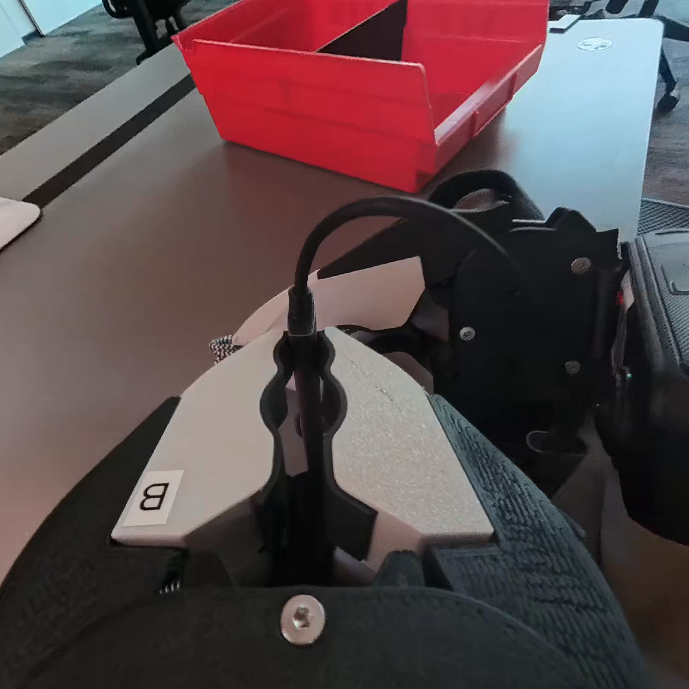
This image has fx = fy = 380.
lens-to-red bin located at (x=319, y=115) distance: 342 millimeters
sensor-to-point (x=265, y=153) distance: 428 millimeters
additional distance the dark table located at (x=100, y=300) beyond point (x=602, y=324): 163 millimeters
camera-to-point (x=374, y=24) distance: 399 millimeters
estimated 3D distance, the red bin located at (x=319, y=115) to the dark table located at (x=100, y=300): 252 millimeters
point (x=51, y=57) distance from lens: 3204 millimeters
